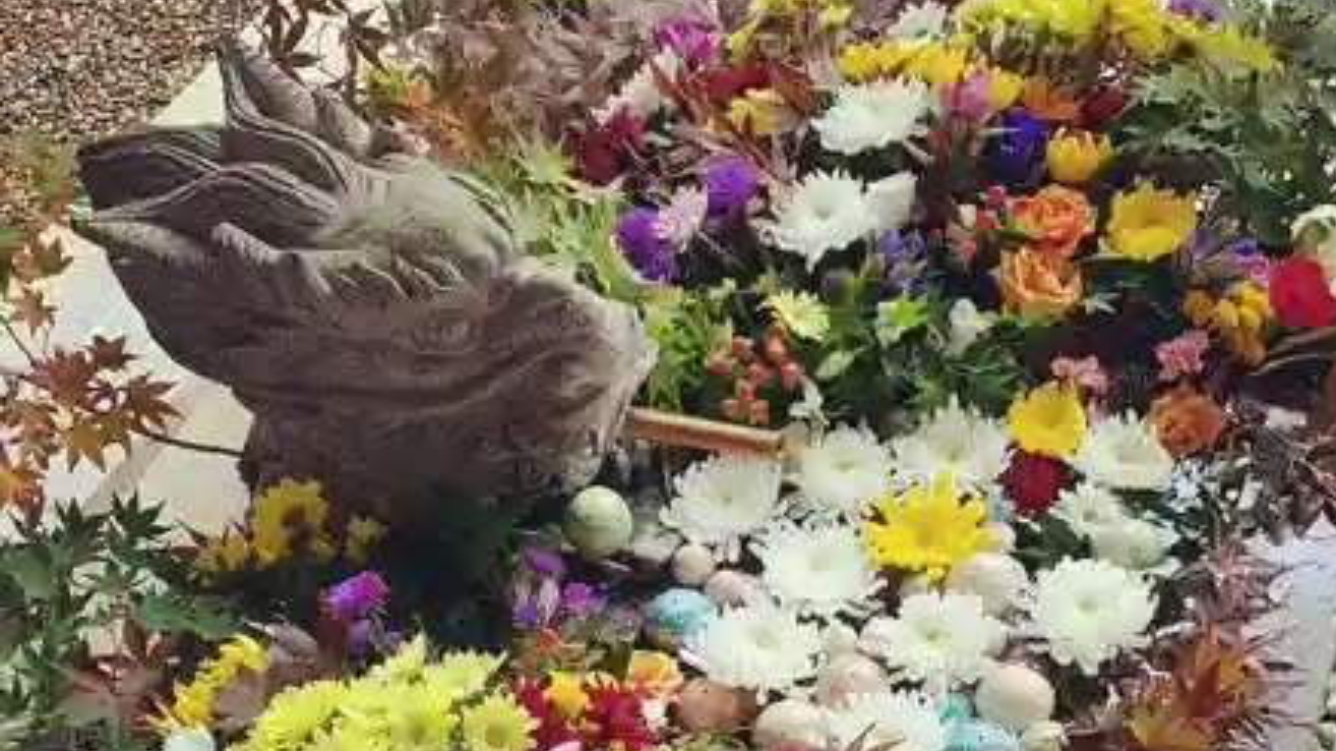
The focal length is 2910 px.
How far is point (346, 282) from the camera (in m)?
1.853
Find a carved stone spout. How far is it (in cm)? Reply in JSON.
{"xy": [361, 303], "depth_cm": 186.7}
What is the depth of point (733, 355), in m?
2.168
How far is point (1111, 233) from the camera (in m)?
2.226
